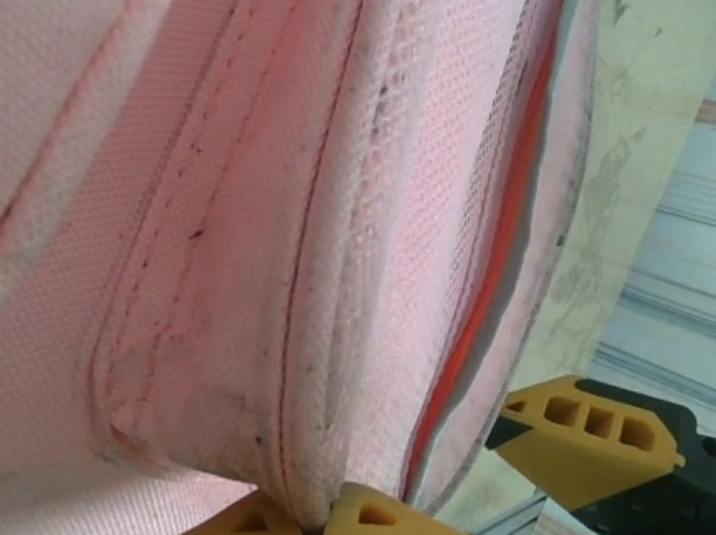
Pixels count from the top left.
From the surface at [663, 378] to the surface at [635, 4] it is 447mm.
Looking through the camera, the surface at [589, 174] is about 511mm away.
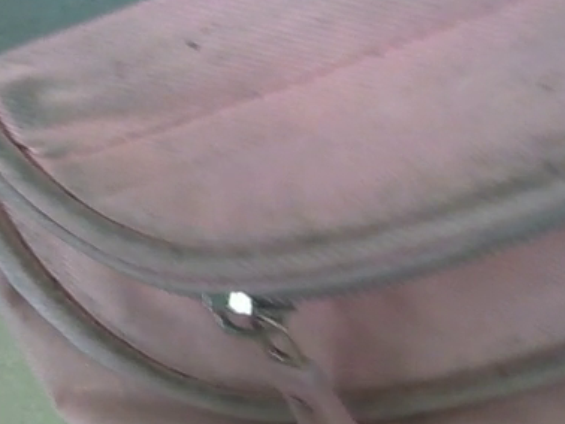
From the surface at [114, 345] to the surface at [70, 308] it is 11mm.
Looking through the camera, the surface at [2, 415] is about 207mm away.
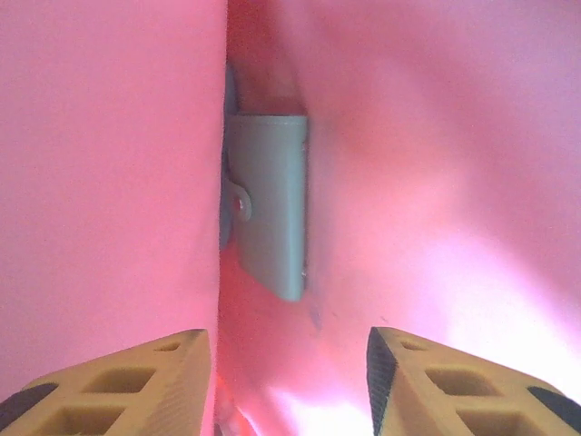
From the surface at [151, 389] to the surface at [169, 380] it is 4mm.
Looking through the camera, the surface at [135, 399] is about 60mm away.
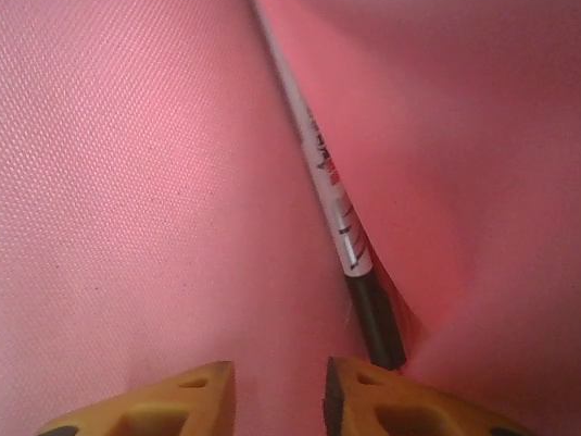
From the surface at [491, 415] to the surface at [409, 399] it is 13mm.
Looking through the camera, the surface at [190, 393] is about 74mm away.
